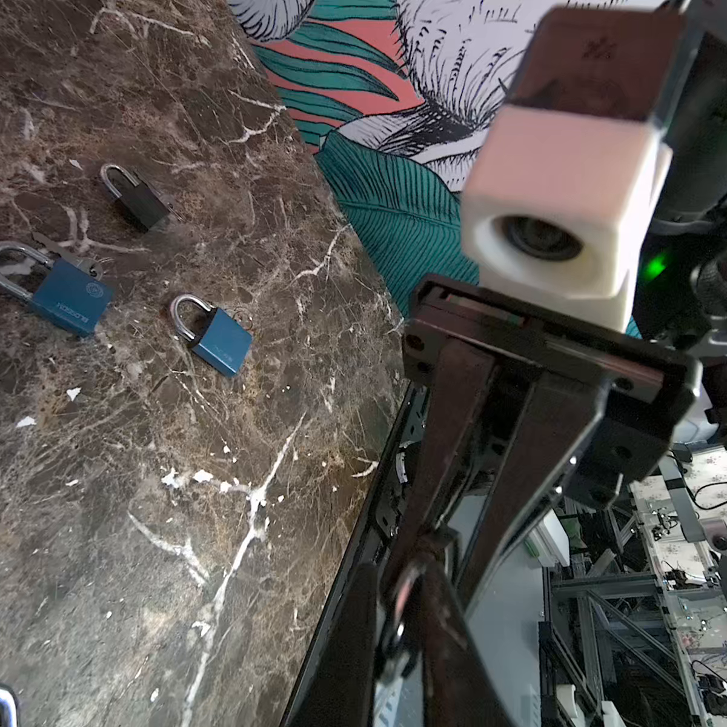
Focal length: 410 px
> Which way, left or right, should the robot turn its wrist to bring the small black padlock near (137, 200) to the middle of the picture?
(A) right
(B) left
(B) left
> Moving the blue padlock near (73, 296) the least distance sideways to touch a side border, which border, left or right, would it touch?
(A) right
(B) left
(B) left
> Splitting the image down the middle, would the right piece hold less or more of the blue padlock near (73, 296) than the left piece?
(A) more
(B) less
(B) less
